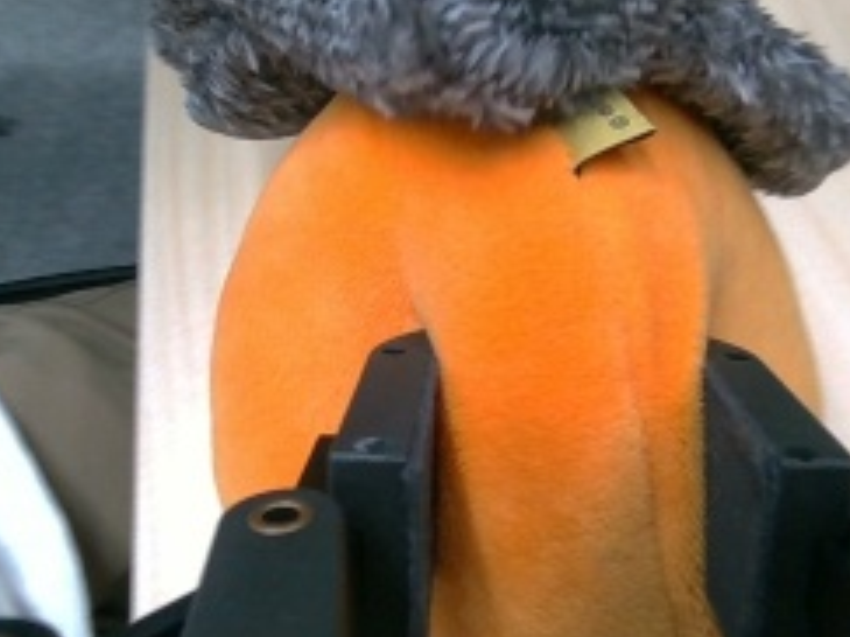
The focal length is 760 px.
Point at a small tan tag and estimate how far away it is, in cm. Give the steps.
Position in the image: (606, 131)
Endpoints: (567, 147), (638, 108)
Apparent size = sqrt((638 - 567)^2 + (147 - 108)^2) = 81 px
Actual size: about 1.0 cm
Distance from the camera = focal length * actual size / apparent size = 760 * 1.0 / 81 = 9.4 cm
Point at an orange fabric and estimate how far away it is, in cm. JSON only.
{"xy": [561, 390], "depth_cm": 8.7}
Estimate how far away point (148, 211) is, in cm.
24.4
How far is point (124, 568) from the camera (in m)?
0.270
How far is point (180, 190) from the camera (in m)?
0.250
